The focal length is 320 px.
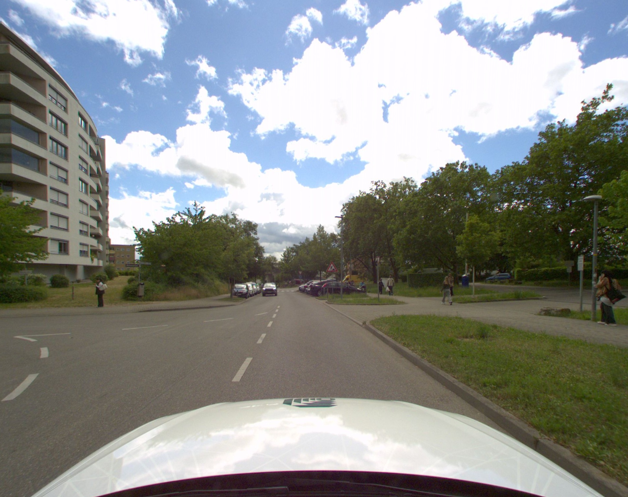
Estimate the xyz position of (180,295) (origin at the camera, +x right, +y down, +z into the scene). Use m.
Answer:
(-10.26, 3.59, 23.86)

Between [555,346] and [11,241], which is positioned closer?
[555,346]

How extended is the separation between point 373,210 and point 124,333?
4425 cm

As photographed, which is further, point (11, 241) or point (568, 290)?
point (568, 290)

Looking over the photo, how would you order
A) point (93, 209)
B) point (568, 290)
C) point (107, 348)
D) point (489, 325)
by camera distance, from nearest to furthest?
point (107, 348) < point (489, 325) < point (568, 290) < point (93, 209)

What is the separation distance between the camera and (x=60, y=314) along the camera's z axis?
49.7 feet

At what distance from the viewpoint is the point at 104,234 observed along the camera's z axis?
191 ft

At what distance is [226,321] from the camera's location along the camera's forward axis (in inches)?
472

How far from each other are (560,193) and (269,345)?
2460cm

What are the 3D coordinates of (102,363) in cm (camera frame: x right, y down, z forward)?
(-403, 216, 580)

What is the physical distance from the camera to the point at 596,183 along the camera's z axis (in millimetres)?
24375

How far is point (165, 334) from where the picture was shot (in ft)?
30.4

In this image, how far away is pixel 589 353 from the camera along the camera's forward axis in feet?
18.7

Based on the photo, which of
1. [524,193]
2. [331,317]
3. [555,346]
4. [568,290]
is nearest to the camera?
[555,346]

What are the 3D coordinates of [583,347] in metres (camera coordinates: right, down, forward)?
(5.23, 1.91, 6.24)

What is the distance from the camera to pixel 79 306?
17493 millimetres

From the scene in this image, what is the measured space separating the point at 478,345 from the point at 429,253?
104 feet

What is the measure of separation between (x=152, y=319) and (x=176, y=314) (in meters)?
2.03

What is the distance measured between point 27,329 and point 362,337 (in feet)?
36.9

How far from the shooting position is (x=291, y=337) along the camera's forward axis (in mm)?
8427

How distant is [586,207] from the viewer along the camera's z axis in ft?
77.6

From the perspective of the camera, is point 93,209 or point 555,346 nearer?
point 555,346

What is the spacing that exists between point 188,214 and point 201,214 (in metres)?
1.41
